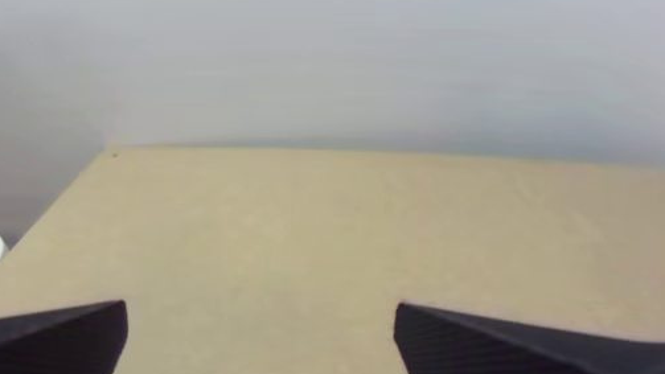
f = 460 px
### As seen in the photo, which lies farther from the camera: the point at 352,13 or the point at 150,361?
The point at 352,13.

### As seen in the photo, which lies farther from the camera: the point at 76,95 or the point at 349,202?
The point at 76,95.

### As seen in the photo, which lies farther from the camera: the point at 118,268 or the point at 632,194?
The point at 632,194.

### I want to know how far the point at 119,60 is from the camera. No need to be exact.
Around 53 cm.

